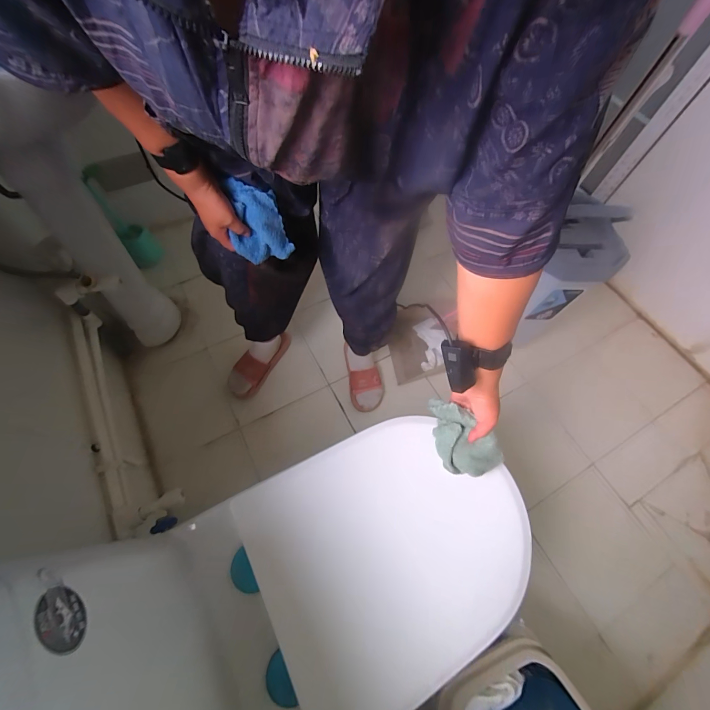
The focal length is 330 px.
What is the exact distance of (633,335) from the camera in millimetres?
1232

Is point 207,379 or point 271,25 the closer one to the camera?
point 271,25

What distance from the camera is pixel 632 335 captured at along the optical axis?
4.053 feet

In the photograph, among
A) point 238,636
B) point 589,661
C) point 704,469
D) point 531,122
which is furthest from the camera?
point 704,469

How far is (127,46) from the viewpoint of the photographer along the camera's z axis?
25.3cm

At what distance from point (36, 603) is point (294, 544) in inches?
12.06

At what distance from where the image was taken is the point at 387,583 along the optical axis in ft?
1.654

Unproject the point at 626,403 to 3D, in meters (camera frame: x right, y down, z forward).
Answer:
(0.934, 0.166, 1.137)

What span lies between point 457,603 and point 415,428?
0.263m

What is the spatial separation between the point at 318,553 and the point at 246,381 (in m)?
0.633

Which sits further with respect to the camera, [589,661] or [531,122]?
[589,661]

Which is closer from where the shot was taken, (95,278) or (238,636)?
(238,636)

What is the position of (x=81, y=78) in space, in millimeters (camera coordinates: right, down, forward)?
(-250, -253, 302)

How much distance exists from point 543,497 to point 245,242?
108.9 centimetres

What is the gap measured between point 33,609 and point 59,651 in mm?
37

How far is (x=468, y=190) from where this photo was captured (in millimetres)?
283

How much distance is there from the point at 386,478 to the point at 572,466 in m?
0.782

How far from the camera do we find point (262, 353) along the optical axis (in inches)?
40.58

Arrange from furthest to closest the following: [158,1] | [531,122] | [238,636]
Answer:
[238,636], [531,122], [158,1]

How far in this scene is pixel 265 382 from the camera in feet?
3.556

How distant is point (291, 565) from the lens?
48.2cm

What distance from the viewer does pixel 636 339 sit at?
122.8cm

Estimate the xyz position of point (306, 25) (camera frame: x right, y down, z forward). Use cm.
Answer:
(-2.5, -17.0, 17.1)
